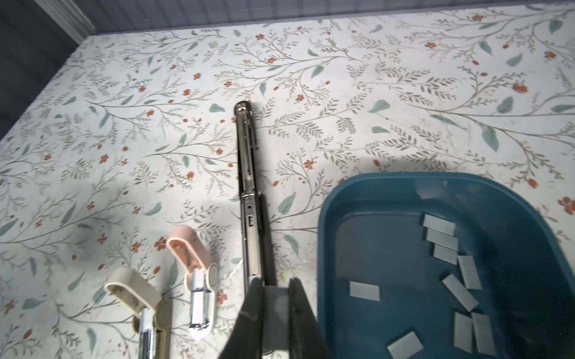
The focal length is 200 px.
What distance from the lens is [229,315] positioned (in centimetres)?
21.6

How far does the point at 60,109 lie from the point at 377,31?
25.52 inches

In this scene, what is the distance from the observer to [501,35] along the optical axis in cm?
30.4

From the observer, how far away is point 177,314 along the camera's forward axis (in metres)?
0.226

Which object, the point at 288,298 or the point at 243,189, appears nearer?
the point at 288,298

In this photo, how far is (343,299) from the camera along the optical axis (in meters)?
0.197

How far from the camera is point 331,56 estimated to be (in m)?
0.349

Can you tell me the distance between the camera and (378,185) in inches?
7.44

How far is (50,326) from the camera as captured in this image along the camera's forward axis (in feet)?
0.799

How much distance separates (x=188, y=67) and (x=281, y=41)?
19.4cm

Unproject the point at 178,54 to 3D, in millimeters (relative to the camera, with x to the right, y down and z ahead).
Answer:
(-212, -242, 433)

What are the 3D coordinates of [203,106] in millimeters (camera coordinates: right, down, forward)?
(-128, -111, 353)

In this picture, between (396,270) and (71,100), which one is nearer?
(396,270)

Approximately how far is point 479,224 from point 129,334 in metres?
0.379

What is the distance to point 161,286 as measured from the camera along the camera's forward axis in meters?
0.241

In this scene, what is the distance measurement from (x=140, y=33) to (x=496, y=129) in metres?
0.712

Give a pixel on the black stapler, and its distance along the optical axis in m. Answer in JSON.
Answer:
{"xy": [249, 174], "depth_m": 0.250}

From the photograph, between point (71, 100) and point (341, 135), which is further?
point (71, 100)
